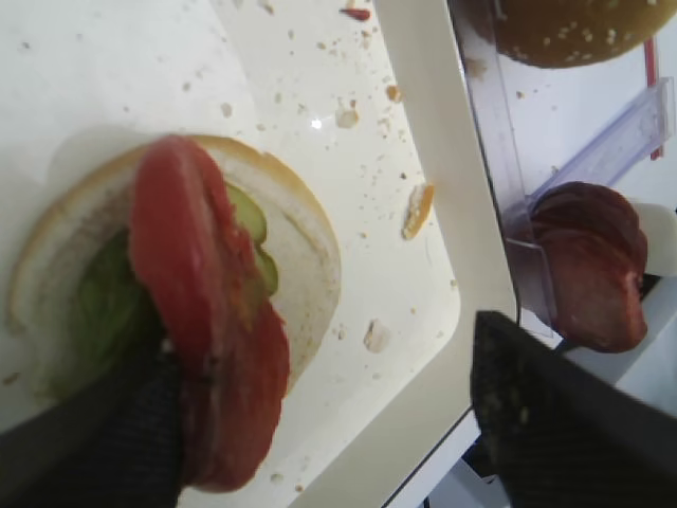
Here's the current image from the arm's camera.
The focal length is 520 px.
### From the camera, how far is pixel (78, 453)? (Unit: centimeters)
6 centimeters.

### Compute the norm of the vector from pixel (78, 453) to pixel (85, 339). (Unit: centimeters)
6 centimeters.

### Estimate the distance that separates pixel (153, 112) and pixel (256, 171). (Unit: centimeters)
3 centimeters.

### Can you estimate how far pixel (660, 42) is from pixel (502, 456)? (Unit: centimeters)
30 centimeters.

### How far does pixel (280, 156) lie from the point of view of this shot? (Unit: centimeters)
17 centimeters.

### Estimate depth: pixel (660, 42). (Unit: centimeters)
31 centimeters.

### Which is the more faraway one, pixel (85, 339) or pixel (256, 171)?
Pixel (256, 171).

